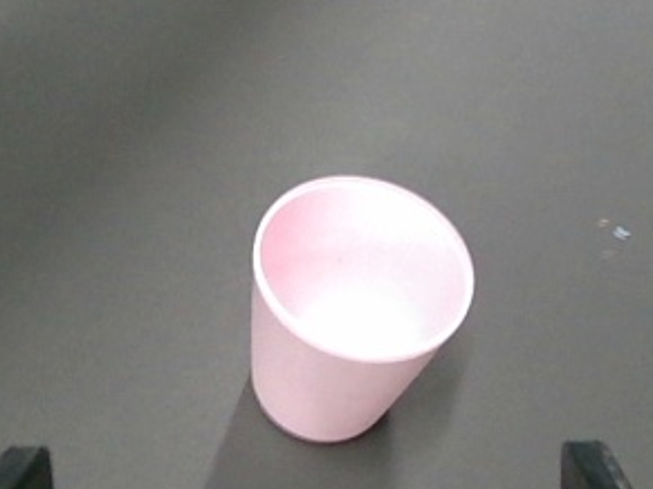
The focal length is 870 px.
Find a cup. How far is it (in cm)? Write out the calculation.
Position in the image: (362, 265)
Endpoints: (362, 178), (362, 431)
Size in the image = 431 - 178 = 253 px
Physical size ≈ 9.4 cm
Depth = focal length · physical size / size in the image = 870 · 9.4 / 253 = 32.3 cm
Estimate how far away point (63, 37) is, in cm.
45.7
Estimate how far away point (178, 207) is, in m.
0.398
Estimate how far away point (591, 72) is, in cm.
54.5
